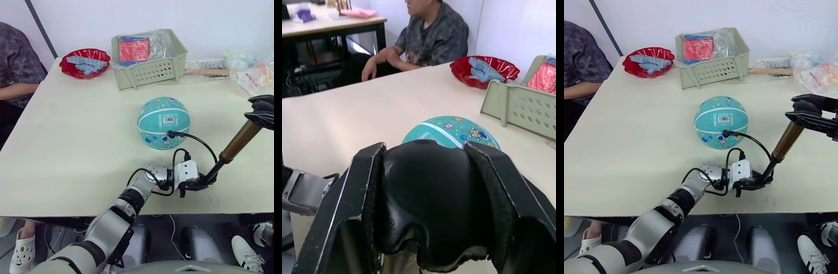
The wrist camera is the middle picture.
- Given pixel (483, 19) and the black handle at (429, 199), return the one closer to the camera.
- The black handle at (429, 199)
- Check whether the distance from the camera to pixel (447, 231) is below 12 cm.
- Yep
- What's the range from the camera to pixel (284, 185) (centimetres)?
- Roughly 30.9 cm
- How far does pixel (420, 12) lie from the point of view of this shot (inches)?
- Roughly 47.9 in
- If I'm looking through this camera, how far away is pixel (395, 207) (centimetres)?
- Roughly 6.7 cm
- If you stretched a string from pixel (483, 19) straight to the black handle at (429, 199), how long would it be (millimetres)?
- Roughly 1097 mm
